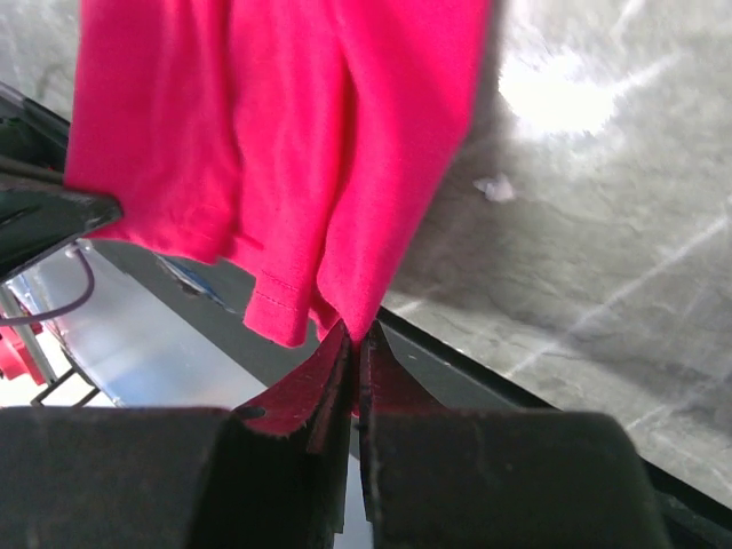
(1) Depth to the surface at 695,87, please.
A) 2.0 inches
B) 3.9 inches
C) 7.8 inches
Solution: B)
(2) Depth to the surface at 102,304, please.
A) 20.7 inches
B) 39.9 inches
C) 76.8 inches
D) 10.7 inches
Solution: A)
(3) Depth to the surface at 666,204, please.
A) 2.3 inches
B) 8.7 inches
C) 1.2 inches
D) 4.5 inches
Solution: D)
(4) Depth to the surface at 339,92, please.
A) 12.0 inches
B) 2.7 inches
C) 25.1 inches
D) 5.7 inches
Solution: D)
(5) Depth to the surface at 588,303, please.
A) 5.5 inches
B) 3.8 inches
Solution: A)
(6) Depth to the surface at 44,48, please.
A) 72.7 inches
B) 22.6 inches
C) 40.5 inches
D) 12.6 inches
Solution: D)
